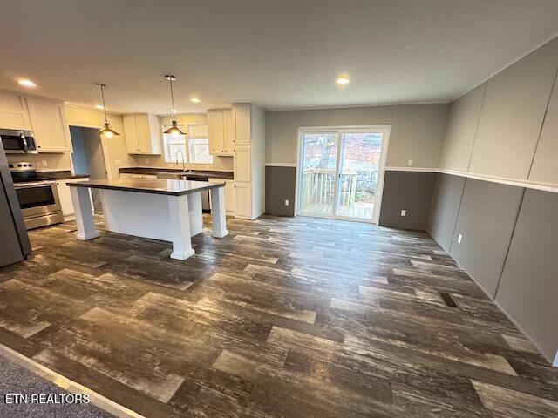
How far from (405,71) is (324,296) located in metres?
2.81

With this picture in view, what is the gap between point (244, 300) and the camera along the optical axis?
87.5 inches

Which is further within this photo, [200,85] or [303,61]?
[200,85]

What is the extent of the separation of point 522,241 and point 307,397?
7.56 ft

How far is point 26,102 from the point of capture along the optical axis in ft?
13.2

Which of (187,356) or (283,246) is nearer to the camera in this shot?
(187,356)

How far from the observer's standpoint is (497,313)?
6.98ft

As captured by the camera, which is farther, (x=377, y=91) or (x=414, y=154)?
(x=414, y=154)

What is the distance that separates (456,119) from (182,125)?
5.96 meters

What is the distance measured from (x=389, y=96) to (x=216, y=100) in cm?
313

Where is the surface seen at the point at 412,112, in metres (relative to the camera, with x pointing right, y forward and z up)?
(2.51, 4.17, 1.81)

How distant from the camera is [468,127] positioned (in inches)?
125

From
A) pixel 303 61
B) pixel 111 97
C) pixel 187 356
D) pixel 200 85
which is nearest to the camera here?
pixel 187 356

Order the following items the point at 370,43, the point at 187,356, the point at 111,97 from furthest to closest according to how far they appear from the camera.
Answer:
the point at 111,97, the point at 370,43, the point at 187,356

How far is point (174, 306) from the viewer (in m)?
2.12

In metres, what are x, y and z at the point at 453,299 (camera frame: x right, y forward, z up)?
(1.83, 2.32, -0.94)

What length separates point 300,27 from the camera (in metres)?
1.81

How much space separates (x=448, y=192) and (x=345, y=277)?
7.98 ft

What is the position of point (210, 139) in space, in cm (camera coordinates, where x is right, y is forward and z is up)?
(-163, 530, 165)

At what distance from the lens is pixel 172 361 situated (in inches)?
61.1

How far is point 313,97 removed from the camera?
3930 mm

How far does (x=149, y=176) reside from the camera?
6.07 m

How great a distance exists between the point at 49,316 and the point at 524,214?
4.35 meters
